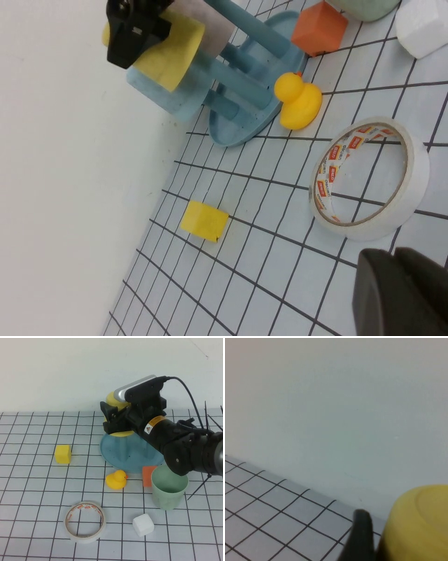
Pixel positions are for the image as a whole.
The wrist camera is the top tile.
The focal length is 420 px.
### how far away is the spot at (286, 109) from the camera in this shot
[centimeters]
Roughly 42.4 cm from the viewpoint.

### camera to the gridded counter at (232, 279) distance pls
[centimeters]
Looks like 42.2 cm.

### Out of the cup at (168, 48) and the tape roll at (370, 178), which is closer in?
It's the tape roll.

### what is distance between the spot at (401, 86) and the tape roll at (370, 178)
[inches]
That's roughly 3.1 in.

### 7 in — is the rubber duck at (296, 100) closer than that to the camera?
No

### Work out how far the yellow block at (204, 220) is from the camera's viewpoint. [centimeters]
The yellow block at (204, 220) sits about 46.0 cm away.

